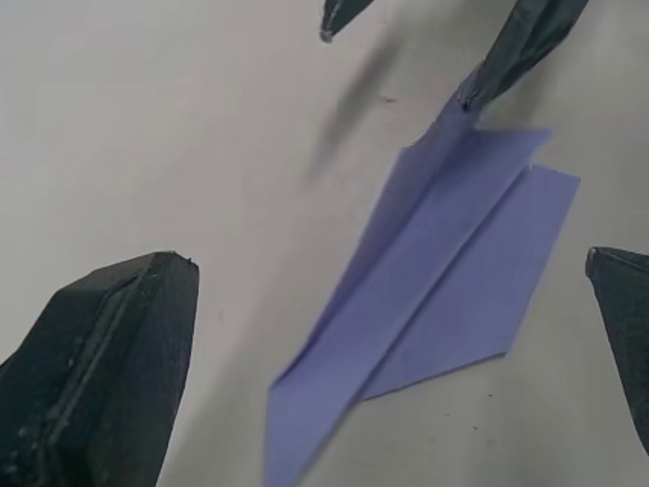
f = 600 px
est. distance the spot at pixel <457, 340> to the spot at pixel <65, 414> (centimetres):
13.1
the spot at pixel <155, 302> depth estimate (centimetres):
8.0
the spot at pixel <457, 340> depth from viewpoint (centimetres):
17.2
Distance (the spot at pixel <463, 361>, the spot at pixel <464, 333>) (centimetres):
0.9
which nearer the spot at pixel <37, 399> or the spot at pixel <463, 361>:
spot at pixel <37, 399>
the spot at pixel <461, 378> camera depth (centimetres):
16.6
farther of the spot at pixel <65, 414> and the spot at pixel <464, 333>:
spot at pixel <464, 333>
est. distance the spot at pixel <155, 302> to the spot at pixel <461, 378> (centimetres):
11.0
